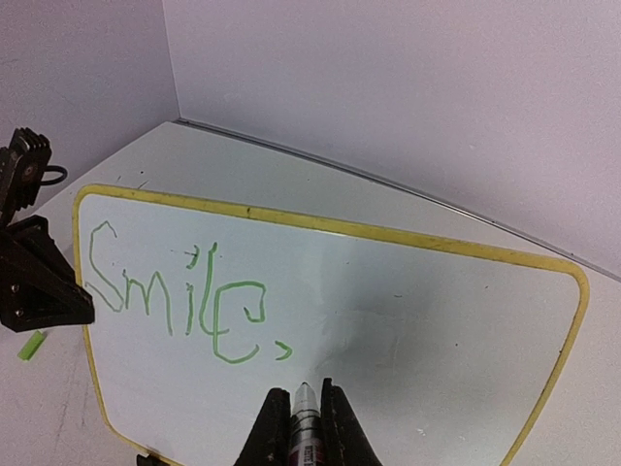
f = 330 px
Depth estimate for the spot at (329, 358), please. around 0.163 meters
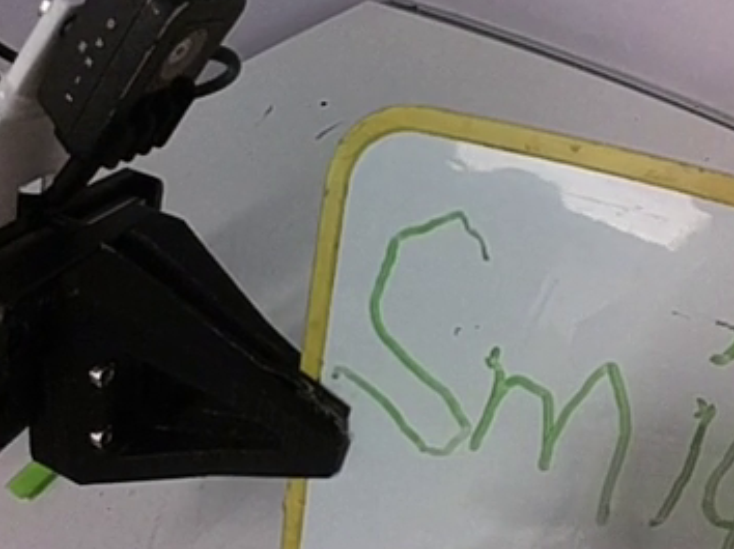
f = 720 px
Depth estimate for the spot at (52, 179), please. around 0.178 meters
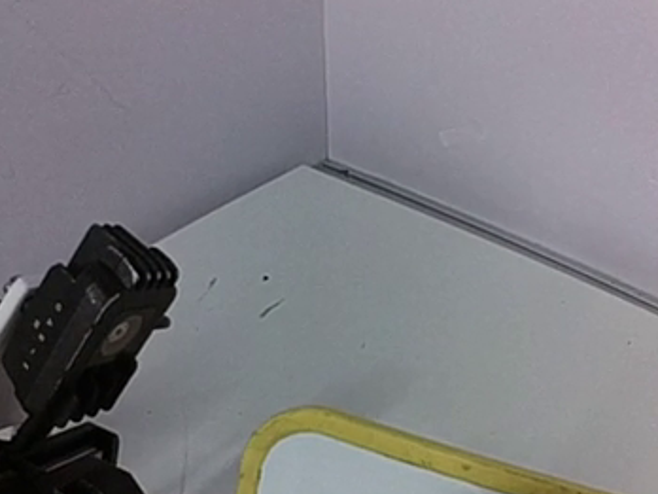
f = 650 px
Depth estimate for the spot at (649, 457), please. around 0.356 meters
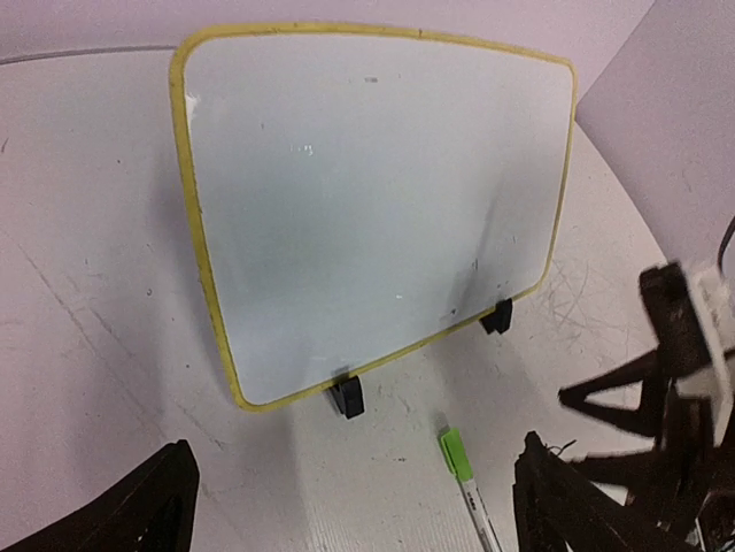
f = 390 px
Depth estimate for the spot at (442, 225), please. around 0.247 meters
